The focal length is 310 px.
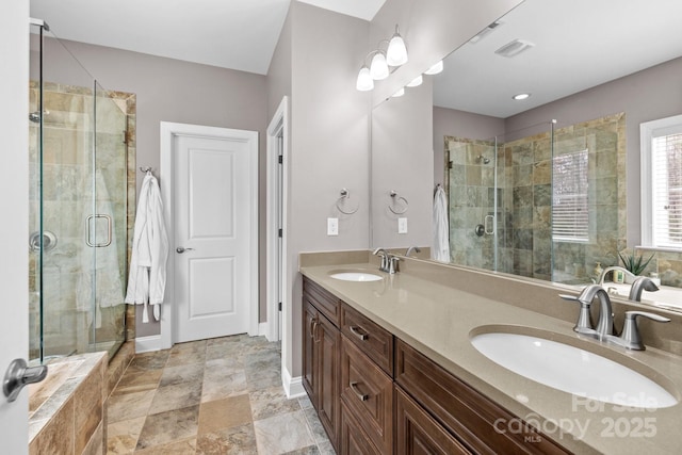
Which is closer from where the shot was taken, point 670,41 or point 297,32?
point 670,41

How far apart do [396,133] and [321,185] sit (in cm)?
62

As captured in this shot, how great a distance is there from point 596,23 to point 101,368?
7.22 feet

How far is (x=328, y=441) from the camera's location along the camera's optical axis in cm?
163

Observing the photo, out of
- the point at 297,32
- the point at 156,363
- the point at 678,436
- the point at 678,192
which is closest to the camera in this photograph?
the point at 678,436

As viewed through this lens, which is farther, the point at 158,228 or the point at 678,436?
the point at 158,228

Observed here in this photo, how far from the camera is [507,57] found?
4.26ft

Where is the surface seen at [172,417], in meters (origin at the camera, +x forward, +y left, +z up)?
(1.82, 1.01, -1.13)

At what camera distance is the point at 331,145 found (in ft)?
7.10

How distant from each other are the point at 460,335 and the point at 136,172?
9.67 ft

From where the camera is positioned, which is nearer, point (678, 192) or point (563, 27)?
point (678, 192)

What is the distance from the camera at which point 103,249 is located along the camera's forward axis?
2.37 m

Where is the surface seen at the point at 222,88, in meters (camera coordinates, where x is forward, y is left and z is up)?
(2.99, 1.16, 1.36)

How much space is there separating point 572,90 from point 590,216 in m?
0.43

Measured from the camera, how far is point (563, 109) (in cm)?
105

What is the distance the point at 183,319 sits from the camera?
291 cm

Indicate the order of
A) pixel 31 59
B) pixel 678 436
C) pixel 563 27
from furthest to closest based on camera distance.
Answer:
pixel 31 59
pixel 563 27
pixel 678 436

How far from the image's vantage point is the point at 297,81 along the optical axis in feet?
6.76

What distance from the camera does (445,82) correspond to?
162 cm

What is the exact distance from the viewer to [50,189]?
1780 mm

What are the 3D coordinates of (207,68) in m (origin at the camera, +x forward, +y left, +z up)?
(2.94, 1.29, 1.53)

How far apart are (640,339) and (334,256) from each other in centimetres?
162

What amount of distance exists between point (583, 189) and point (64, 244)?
2678 mm
